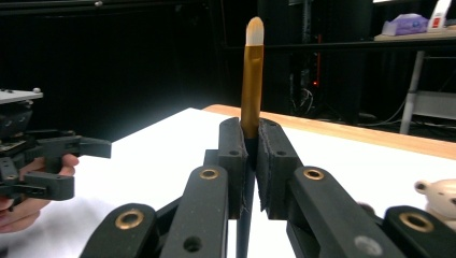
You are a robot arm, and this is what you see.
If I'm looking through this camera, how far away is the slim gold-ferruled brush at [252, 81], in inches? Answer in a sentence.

The z-distance from the camera to the slim gold-ferruled brush at [252, 81] is 4 in.

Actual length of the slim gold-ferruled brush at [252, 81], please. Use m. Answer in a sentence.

Along its longest axis, the slim gold-ferruled brush at [252, 81] measures 0.05 m.

